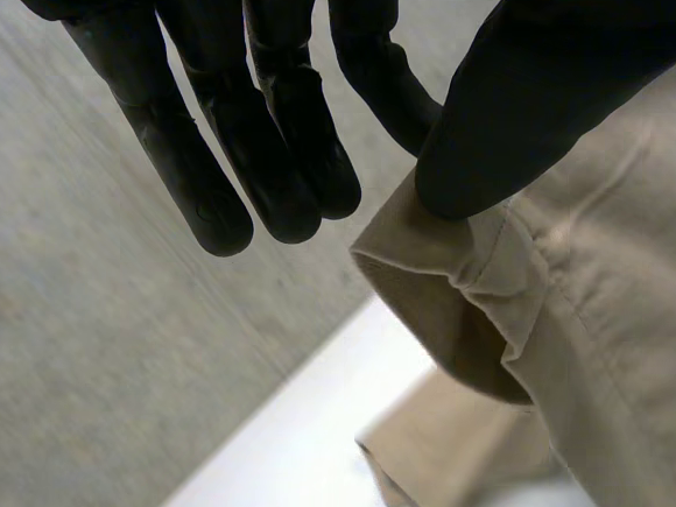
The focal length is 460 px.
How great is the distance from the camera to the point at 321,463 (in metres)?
0.561

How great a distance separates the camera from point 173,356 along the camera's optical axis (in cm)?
77.5

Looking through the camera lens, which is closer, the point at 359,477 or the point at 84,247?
the point at 359,477

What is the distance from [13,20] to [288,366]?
0.723 meters

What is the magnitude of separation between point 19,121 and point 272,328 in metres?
0.524

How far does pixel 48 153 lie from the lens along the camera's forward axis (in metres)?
0.716

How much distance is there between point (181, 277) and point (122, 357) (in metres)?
0.155

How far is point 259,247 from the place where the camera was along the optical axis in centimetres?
85.1

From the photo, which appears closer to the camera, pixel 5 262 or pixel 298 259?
pixel 5 262

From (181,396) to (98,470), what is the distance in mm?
157

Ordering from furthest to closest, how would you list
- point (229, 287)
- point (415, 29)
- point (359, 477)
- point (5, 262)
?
point (415, 29) → point (229, 287) → point (5, 262) → point (359, 477)

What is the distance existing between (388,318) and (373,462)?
0.330m

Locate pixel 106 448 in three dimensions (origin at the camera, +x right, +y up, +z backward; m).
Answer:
(-0.364, -0.307, -0.724)

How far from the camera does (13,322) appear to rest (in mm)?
683

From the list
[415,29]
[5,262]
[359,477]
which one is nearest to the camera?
[359,477]

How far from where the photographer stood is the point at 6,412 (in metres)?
0.673

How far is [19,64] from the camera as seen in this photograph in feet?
2.321

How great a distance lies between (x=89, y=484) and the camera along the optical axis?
712mm

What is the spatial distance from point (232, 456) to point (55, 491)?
261 mm

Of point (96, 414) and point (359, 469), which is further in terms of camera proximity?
point (96, 414)

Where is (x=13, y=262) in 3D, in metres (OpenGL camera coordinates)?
(-0.487, -0.014, -0.688)

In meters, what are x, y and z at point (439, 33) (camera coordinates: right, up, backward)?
(0.242, 0.524, -1.070)

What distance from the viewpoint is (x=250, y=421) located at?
32.01 inches
